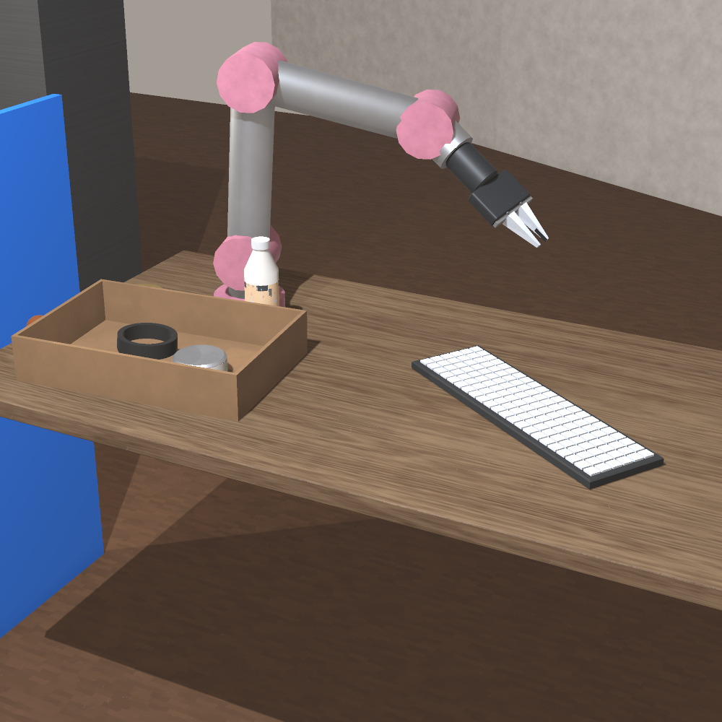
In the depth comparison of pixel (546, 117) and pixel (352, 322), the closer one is pixel (352, 322).
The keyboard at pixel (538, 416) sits 181 centimeters from the camera.
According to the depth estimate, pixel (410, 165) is 596 centimeters from the camera.
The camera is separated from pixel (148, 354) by 192 centimeters.
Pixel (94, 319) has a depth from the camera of 212 centimeters.
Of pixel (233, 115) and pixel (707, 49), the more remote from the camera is pixel (707, 49).
